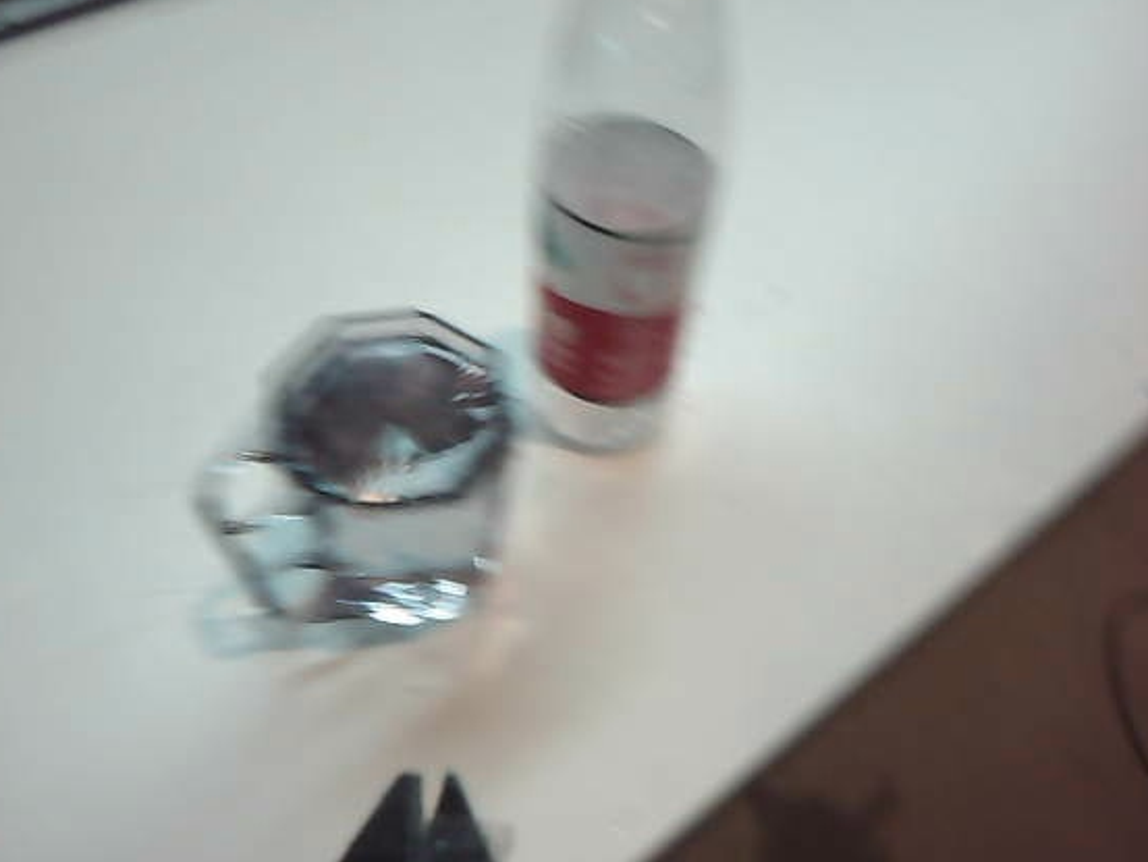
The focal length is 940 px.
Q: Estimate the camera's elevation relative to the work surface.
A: roughly 0.343 m
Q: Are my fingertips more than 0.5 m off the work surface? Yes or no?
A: no
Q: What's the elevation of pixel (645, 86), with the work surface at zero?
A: roughly 0.173 m
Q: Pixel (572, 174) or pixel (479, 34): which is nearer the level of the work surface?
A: pixel (479, 34)
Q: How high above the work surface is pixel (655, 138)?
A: roughly 0.159 m
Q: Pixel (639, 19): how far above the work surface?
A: roughly 0.191 m
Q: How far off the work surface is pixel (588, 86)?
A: roughly 0.168 m
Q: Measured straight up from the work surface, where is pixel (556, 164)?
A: roughly 0.140 m
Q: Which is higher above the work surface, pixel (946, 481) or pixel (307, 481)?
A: pixel (307, 481)
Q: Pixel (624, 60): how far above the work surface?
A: roughly 0.178 m
